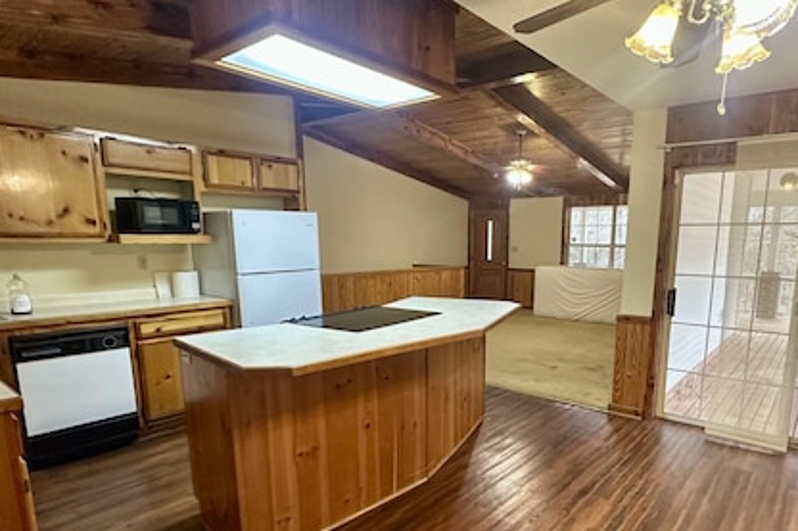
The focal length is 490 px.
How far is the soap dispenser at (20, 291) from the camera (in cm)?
307.8
